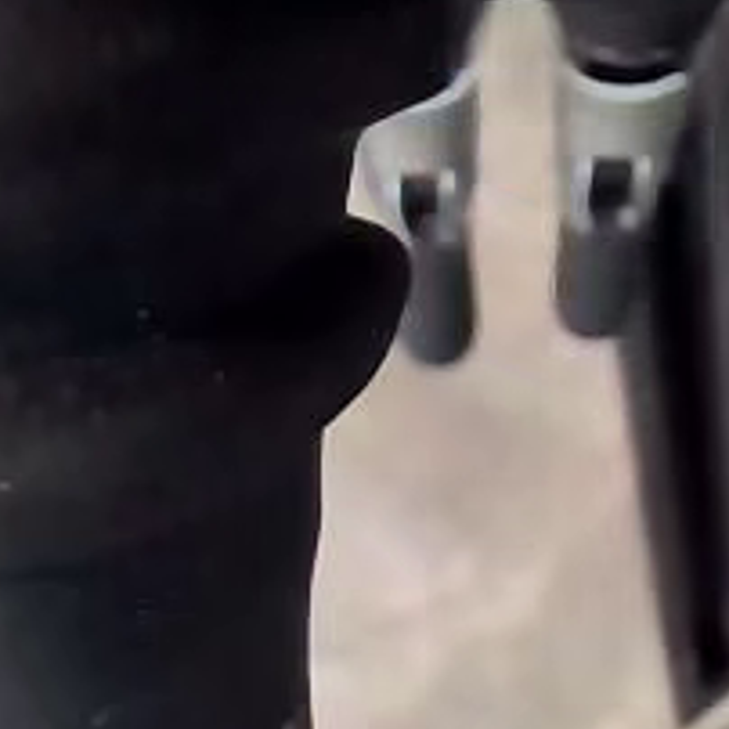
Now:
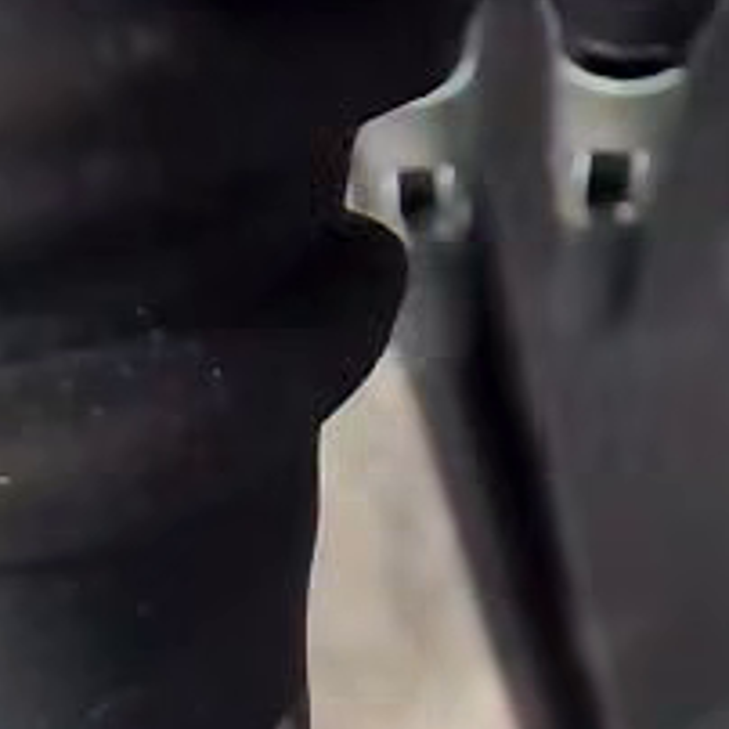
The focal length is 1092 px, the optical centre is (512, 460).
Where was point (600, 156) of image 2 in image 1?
on the gripper
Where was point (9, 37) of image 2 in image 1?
on the gripper
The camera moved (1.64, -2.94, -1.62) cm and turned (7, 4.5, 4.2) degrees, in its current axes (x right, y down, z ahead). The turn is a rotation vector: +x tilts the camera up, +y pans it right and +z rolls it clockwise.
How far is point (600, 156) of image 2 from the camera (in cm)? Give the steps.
Same point in image 1: it moves with the camera, so can't triangulate
Depth by eye ≈ 14.6 cm
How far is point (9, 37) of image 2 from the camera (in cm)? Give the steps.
Same point in image 1: it moves with the camera, so can't triangulate
Depth by eye ≈ 4.8 cm
